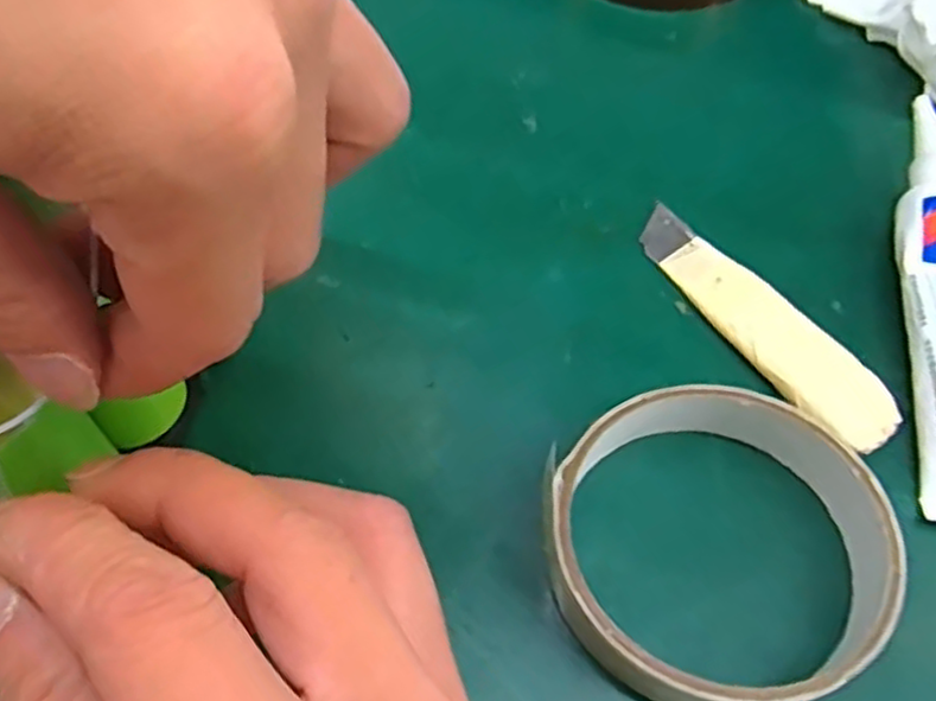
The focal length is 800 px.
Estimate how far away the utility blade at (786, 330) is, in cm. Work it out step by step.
Opposite edges: (643, 229), (892, 436)
True span ≈ 10.0 cm
Span in the image = √((892 - 643)² + (436 - 229)²) = 324 px
Distance = focal length · true span / span in the image = 800 · 10.0 / 324 = 24.7 cm
